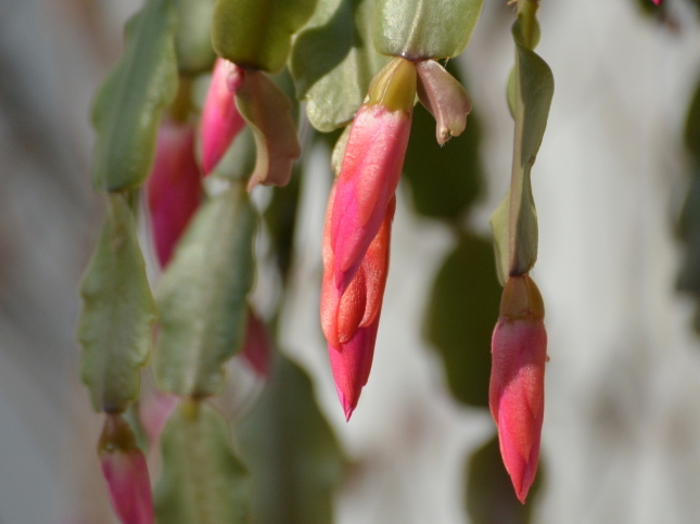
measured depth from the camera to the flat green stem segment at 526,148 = 24.6 cm
